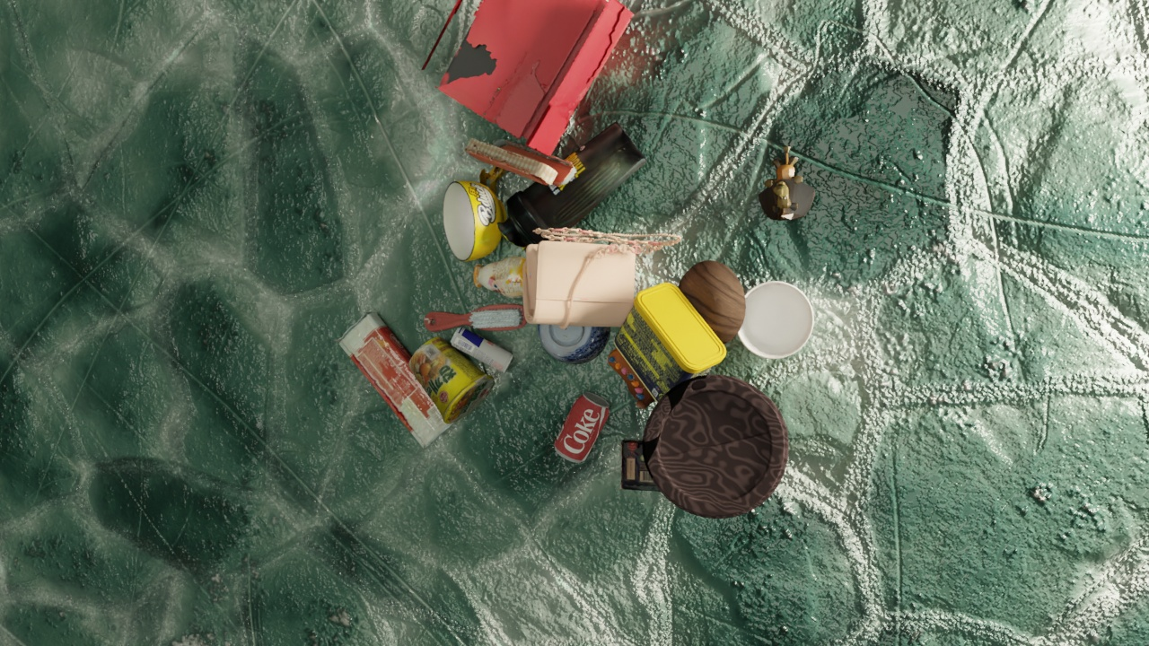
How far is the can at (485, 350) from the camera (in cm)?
124.9
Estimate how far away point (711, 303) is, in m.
1.117
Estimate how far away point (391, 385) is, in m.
1.282
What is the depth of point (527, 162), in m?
1.123
